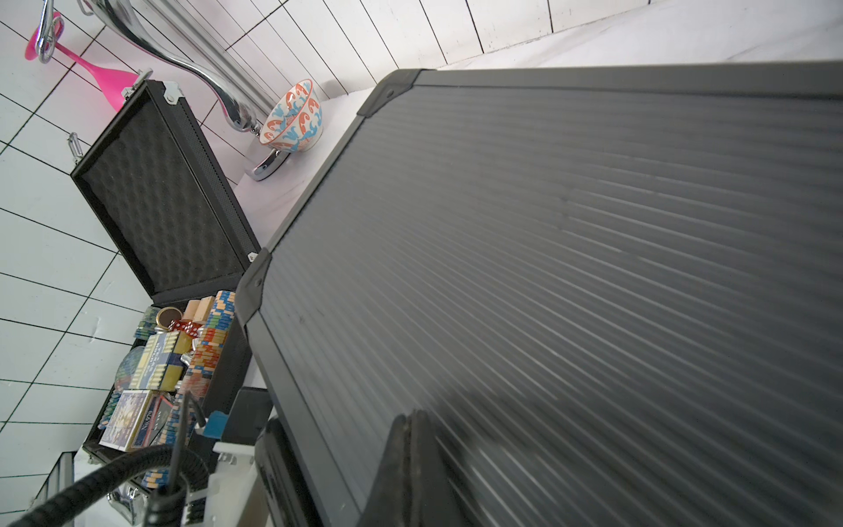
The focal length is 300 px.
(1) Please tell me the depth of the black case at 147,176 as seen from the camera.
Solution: Around 0.375m.
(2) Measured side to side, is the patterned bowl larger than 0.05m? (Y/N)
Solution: Y.
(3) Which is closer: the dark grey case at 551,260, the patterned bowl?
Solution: The dark grey case.
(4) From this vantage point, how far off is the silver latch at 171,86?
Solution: Around 0.322m.
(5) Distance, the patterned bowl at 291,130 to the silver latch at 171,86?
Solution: Around 0.177m.
